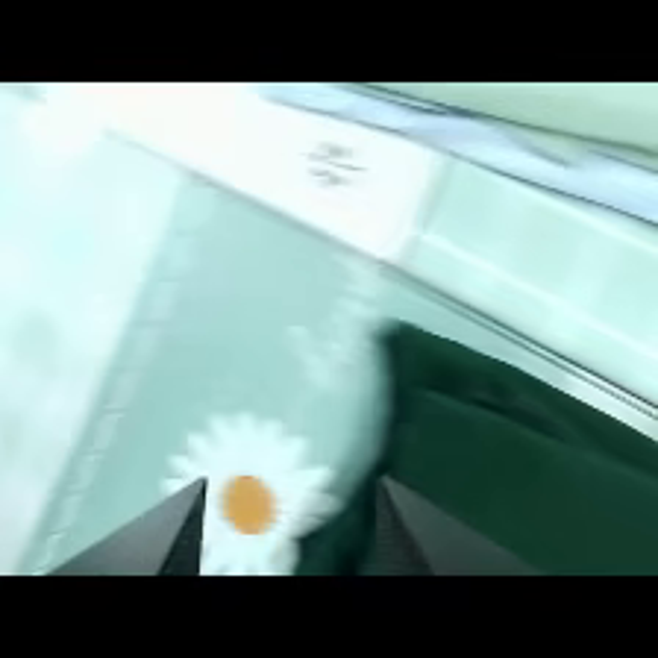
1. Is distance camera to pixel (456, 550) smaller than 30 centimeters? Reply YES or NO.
YES.
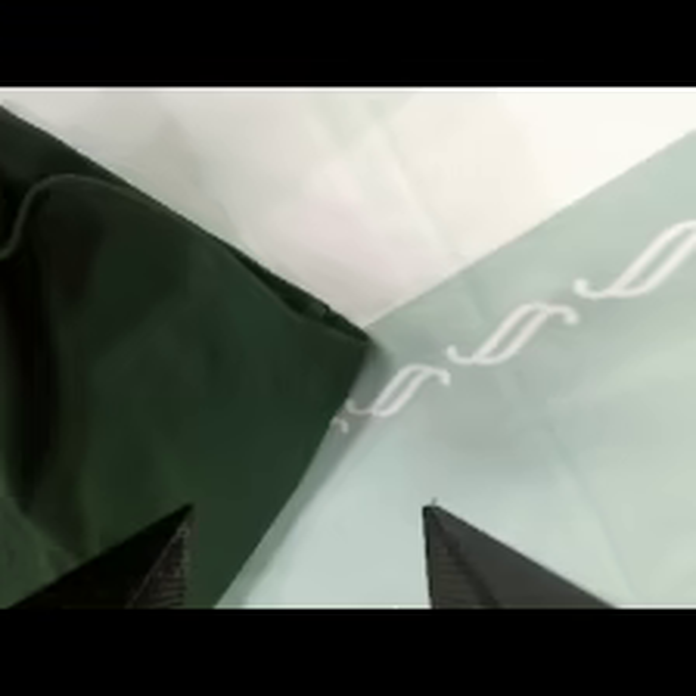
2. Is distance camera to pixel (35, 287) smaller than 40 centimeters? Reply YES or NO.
YES.
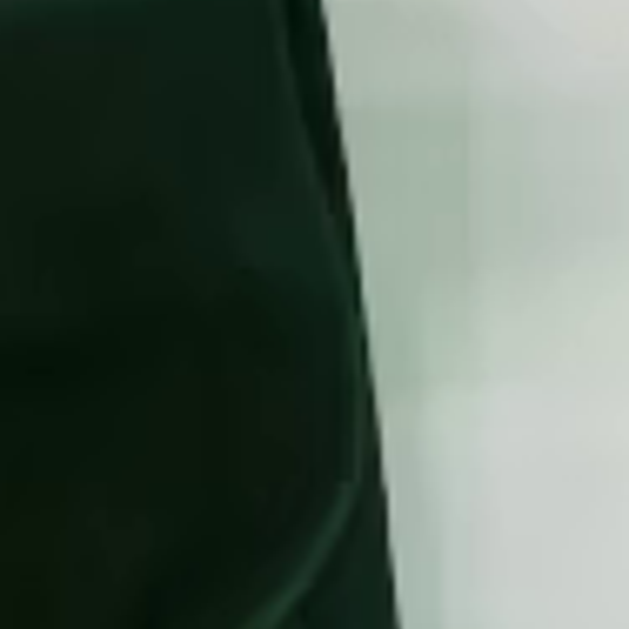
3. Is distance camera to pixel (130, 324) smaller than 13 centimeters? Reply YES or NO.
NO.
